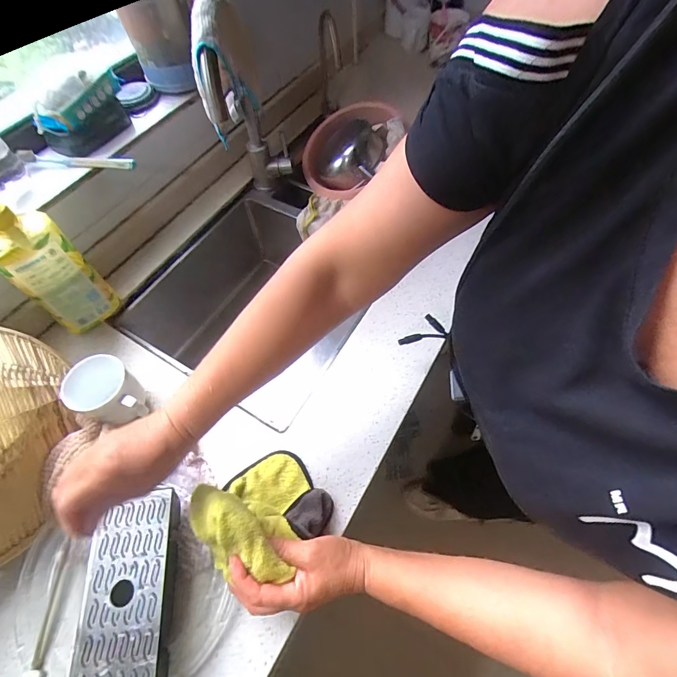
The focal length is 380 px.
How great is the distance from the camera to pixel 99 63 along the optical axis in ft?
2.85

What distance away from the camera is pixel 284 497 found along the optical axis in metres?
0.47

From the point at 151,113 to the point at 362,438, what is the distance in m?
0.69

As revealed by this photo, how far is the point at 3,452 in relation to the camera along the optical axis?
0.40 m

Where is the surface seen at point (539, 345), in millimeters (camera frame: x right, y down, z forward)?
(126, 4, 241)

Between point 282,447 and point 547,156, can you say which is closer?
point 547,156

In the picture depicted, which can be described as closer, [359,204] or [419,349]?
[359,204]

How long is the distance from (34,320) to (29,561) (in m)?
0.37

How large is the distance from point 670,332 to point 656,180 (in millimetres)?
69

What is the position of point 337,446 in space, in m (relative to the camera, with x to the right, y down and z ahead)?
(-0.002, 0.144, 0.506)

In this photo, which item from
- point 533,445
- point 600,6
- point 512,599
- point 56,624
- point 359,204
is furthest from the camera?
point 56,624

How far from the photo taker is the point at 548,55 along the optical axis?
16.2 centimetres

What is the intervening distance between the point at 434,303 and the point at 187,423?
41.8 centimetres

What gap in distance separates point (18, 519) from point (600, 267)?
1.992ft

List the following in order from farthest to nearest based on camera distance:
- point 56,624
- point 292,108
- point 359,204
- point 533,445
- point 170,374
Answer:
point 292,108, point 170,374, point 56,624, point 359,204, point 533,445

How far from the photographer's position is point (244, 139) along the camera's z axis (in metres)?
0.77

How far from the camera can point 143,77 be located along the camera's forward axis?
0.65m

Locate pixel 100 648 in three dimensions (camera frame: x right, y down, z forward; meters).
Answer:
(-0.235, 0.304, 0.370)

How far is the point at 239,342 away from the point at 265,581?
0.23m

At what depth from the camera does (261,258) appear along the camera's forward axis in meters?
0.91

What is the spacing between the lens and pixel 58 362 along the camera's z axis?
1.671 ft

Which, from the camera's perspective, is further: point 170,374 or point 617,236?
point 170,374

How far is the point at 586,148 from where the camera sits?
0.564ft
